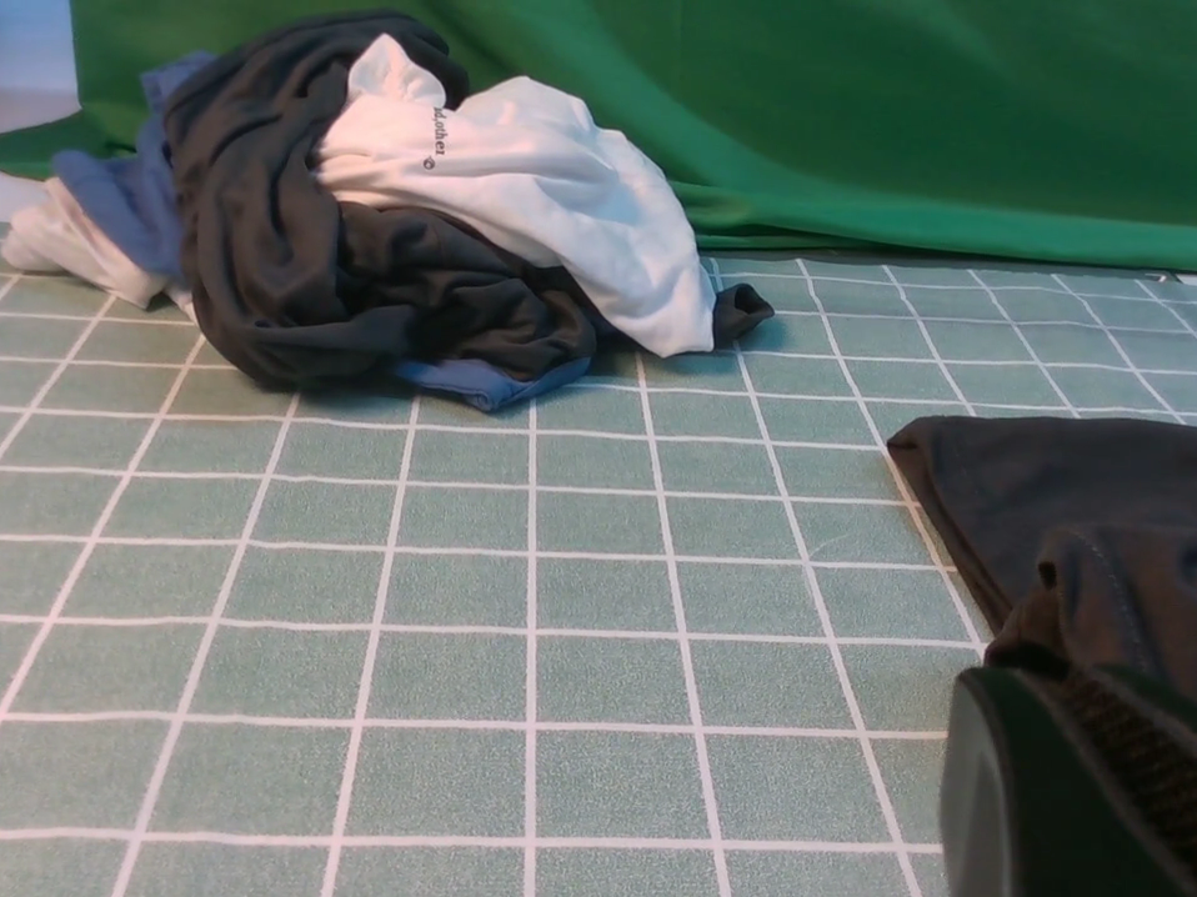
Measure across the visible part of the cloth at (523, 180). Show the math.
Physical size ≈ 17.1 cm
Endpoints: (348, 95), (700, 266)
Apparent size = √((700 - 348)² + (266 - 95)²) = 391 px
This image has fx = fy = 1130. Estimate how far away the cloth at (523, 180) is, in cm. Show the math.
Depth = focal length · physical size / apparent size = 1130 · 17.1 / 391 = 49.4 cm
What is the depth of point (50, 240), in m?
0.516
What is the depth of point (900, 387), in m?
0.511
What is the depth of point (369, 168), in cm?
46.3
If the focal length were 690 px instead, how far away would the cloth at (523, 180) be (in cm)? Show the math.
Depth = focal length · physical size / apparent size = 690 · 17.1 / 391 = 30.2 cm
